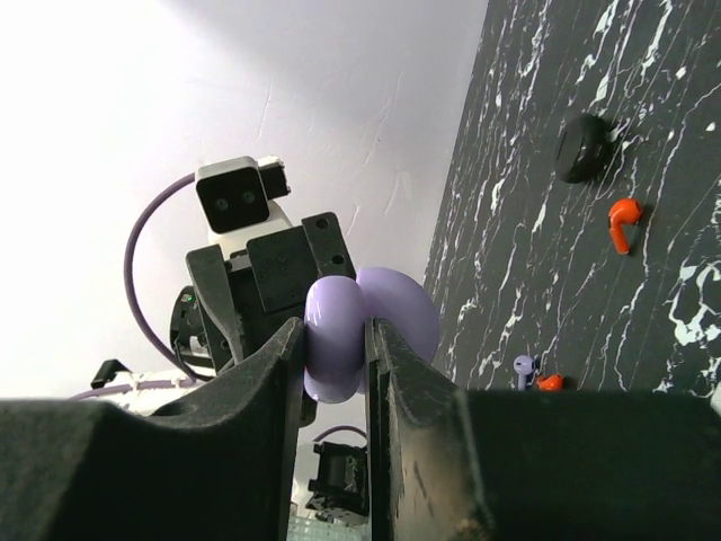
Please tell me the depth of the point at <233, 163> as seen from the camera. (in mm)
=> Roughly 289 millimetres from the viewpoint.
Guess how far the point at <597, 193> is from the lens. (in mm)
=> The depth is 307 millimetres.
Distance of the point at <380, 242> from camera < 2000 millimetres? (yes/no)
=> yes
